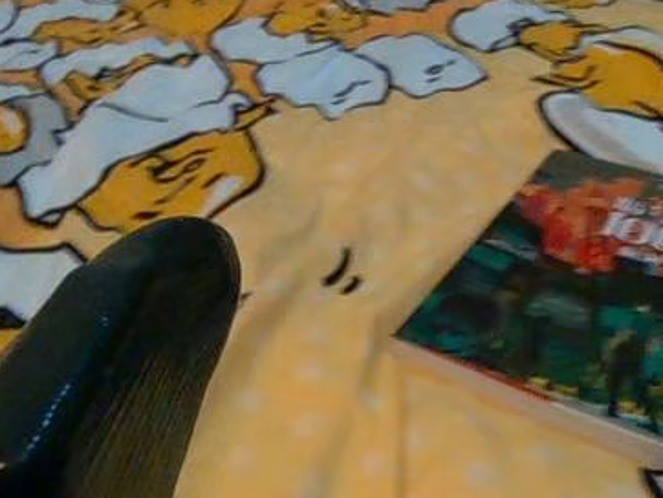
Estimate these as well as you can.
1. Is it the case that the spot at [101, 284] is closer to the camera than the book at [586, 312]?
Yes
